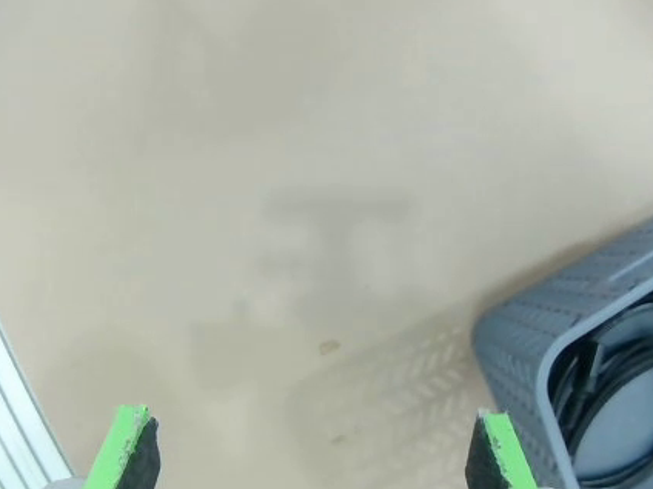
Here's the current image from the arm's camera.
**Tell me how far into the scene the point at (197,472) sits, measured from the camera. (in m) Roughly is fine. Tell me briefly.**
Seen from the camera, the point at (197,472) lies at a depth of 0.33 m.

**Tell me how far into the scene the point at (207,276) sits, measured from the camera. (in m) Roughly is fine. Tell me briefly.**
Seen from the camera, the point at (207,276) lies at a depth of 0.33 m.

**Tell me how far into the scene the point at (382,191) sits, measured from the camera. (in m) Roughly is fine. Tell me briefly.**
Seen from the camera, the point at (382,191) lies at a depth of 0.33 m.

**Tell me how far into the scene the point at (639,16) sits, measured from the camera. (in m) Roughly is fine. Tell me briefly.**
Seen from the camera, the point at (639,16) lies at a depth of 0.34 m.

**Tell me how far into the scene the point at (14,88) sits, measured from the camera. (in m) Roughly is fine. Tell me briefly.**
Seen from the camera, the point at (14,88) lies at a depth of 0.32 m.

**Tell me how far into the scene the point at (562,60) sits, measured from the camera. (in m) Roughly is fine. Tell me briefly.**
Seen from the camera, the point at (562,60) lies at a depth of 0.34 m.

